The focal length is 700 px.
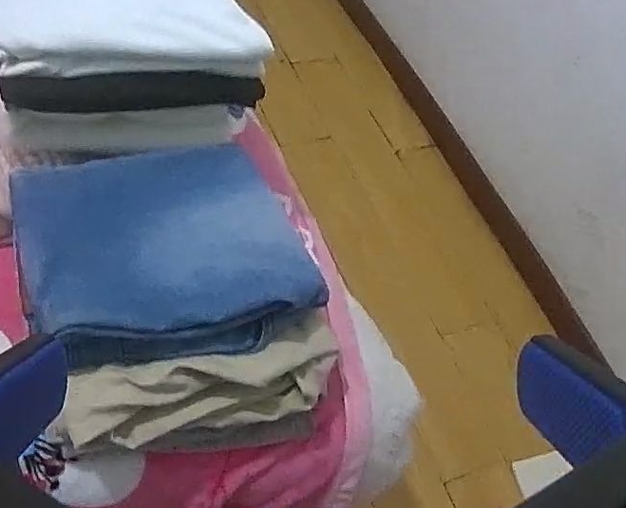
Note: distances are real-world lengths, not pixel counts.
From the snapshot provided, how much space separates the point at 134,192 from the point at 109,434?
0.208m

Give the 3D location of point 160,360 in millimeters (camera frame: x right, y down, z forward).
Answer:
(-115, 81, 529)

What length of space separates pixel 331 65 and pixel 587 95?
2.337 feet

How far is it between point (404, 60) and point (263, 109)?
37.8 cm

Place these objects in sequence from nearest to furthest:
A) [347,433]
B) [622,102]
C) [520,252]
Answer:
[347,433] < [622,102] < [520,252]

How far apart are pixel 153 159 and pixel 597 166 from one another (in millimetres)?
884

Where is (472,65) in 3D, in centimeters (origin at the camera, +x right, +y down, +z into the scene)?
(34.3, -39.9, 146.5)

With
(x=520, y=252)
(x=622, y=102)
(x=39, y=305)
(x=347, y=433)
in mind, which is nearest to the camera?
(x=39, y=305)

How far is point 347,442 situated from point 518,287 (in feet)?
2.895

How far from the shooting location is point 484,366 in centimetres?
130.4

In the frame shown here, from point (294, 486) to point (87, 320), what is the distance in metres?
0.261

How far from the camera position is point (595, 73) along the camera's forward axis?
1.161 meters

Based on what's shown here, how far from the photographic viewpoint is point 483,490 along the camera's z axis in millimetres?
1150

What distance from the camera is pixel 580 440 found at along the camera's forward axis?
0.108 m

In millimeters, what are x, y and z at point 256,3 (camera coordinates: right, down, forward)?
(-150, -663, 1814)

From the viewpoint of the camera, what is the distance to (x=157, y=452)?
58.1 cm

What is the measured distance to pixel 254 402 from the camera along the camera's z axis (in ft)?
1.820

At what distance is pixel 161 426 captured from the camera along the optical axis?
20.60 inches

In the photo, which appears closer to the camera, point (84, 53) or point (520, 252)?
point (84, 53)

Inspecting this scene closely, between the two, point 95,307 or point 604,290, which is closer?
point 95,307

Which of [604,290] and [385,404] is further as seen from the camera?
[604,290]

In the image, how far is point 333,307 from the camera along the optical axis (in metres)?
0.690

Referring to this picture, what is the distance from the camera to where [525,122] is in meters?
1.355
